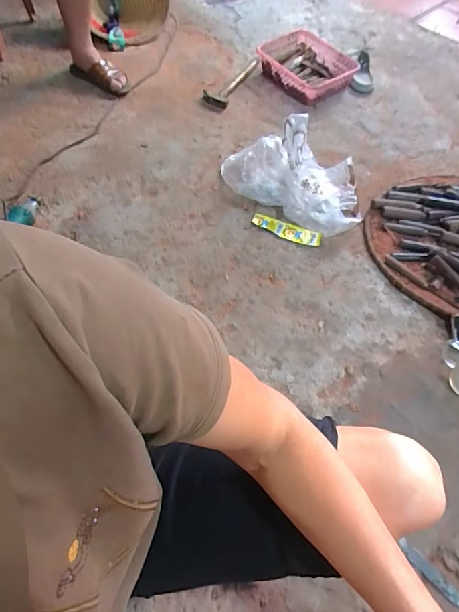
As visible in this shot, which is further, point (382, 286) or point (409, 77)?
point (409, 77)

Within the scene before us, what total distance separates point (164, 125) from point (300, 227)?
52.6 centimetres

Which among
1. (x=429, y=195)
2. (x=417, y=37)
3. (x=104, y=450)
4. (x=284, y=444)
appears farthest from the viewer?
(x=417, y=37)

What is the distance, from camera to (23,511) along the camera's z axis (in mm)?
177

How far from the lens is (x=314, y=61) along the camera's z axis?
4.360 ft

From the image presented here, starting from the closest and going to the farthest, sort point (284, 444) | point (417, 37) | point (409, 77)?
1. point (284, 444)
2. point (409, 77)
3. point (417, 37)

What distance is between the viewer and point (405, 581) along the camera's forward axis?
30.4 centimetres

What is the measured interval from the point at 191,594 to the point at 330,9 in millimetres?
1933

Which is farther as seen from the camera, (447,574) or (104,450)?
(447,574)

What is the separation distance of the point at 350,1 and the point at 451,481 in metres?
1.796

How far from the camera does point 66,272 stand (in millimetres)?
159

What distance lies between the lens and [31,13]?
125.6cm

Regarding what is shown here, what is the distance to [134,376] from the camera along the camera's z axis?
0.187 meters

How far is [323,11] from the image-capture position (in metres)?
1.549

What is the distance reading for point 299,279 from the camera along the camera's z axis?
92.8cm

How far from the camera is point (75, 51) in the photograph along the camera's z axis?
1.135 m

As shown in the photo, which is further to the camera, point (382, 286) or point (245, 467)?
point (382, 286)

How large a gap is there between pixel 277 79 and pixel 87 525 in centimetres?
141.3

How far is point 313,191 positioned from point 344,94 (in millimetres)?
557

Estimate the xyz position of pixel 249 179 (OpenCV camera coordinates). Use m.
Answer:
(0.051, -0.329, 1.034)

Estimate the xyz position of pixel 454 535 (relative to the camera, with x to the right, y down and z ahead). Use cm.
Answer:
(35.7, 36.3, 62.8)

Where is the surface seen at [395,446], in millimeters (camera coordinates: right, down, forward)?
(161, 136, 384)

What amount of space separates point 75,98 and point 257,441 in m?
1.176
